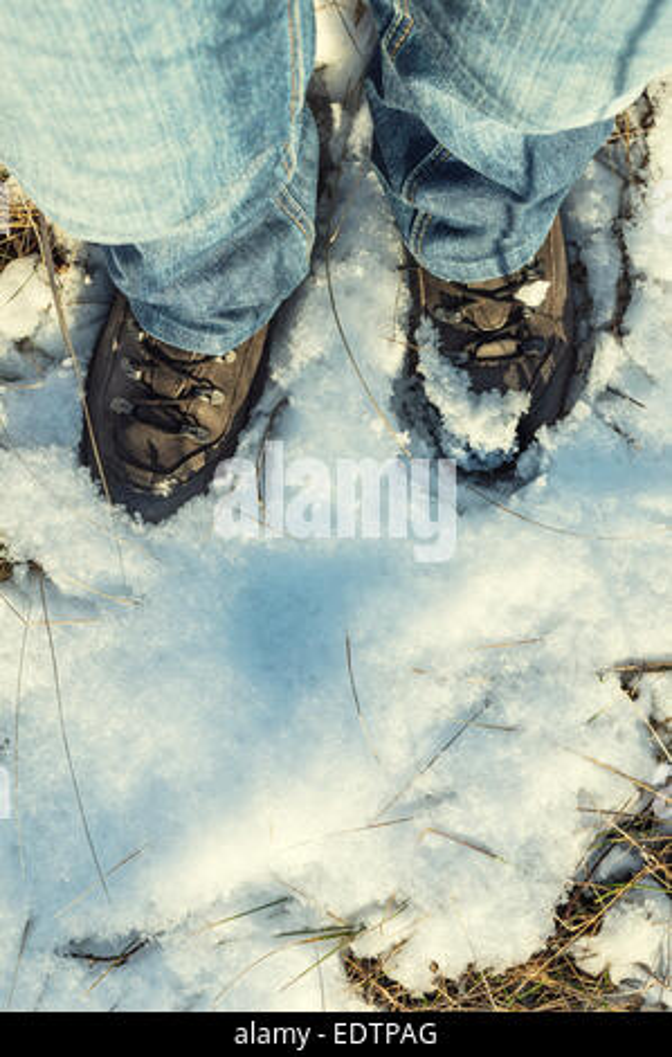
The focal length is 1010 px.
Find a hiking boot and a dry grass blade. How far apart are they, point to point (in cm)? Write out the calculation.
Hiking boot: at (504, 333), depth ≈ 66.0 cm
Dry grass blade: at (68, 745), depth ≈ 69.3 cm
Offset across the image ≈ 40.2 cm
Depth offset = 69.3 − 66.0 = 3.3 cm
Distance = √(offset across the image² + depth offset²) = √(40.2² + 3.3²) = 40.3 cm
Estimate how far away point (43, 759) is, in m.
0.696
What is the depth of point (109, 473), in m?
0.680
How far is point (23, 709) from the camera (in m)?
0.695
